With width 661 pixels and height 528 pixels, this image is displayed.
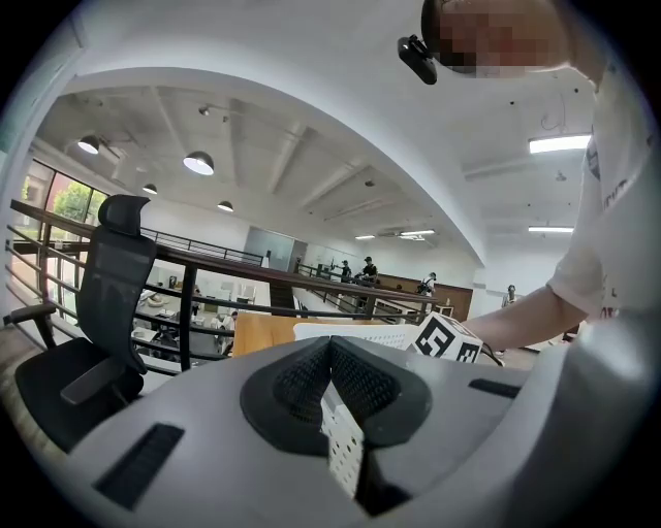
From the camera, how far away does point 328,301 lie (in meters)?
4.478

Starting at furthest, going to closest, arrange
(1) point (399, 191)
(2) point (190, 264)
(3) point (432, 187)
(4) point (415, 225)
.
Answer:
(4) point (415, 225)
(1) point (399, 191)
(3) point (432, 187)
(2) point (190, 264)

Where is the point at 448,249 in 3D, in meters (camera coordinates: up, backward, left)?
(0.396, -4.755, -4.277)

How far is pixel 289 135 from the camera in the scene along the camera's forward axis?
9.600 feet

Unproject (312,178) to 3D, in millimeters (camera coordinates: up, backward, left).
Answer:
(2589, -4599, 526)

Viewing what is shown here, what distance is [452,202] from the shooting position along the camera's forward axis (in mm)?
2002

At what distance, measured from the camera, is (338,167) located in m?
3.806

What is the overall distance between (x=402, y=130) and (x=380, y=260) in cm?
560.5

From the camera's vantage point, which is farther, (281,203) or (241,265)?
(281,203)

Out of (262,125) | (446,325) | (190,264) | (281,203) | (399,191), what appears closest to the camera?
(446,325)

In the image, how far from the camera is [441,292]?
4744 mm

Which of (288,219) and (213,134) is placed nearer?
(213,134)

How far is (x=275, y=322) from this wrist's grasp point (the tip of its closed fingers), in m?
0.698

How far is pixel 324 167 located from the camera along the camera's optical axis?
12.894 feet

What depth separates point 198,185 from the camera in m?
4.584

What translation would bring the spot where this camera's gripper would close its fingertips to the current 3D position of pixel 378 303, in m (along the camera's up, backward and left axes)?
(-0.867, -3.012, -1.033)

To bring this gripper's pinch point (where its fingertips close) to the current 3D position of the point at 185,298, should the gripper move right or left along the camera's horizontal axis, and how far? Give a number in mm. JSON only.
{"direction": "left", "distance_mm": 769}

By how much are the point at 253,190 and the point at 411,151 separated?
5939 mm

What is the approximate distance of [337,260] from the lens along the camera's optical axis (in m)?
6.575

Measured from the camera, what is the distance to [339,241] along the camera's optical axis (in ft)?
22.267

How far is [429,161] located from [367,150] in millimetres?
1145

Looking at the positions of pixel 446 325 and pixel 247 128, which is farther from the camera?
pixel 247 128

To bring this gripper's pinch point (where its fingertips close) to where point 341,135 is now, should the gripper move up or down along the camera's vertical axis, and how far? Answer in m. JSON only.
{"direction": "up", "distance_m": 1.079}

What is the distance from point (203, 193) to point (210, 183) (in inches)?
18.25

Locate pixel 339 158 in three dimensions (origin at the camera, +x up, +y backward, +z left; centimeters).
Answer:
(239.8, -326.7, -24.1)

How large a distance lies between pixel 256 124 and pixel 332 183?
99.25 inches

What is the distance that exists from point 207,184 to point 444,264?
30.565 ft
